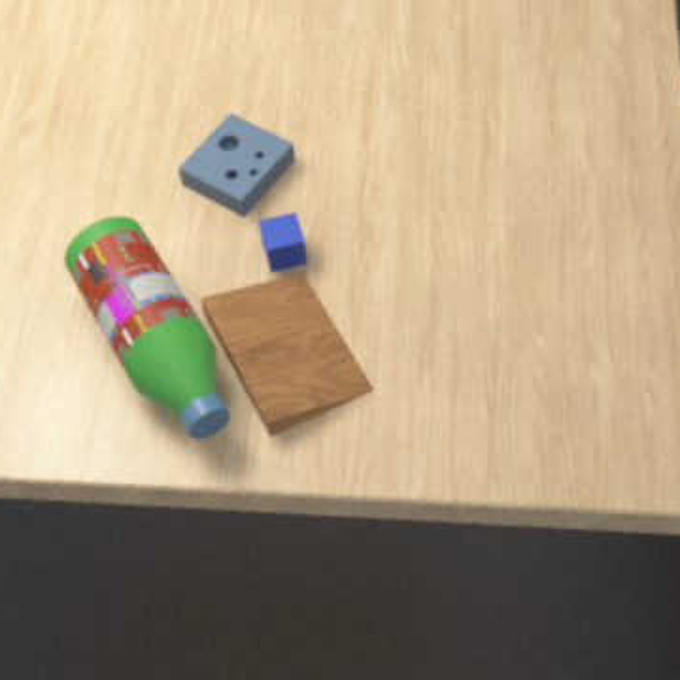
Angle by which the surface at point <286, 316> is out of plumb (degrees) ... 75
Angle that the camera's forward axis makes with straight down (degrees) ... 33
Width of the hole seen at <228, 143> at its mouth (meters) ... 0.016
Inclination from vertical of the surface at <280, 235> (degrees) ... 89
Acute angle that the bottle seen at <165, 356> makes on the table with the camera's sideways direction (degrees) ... 60
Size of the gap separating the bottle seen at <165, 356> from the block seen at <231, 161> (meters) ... 0.067
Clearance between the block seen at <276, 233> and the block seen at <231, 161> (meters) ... 0.029
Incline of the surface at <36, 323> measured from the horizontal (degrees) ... 0
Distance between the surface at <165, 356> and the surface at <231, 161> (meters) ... 0.204
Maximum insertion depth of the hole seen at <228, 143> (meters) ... 0.011
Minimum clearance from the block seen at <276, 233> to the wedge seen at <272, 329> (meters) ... 0.007
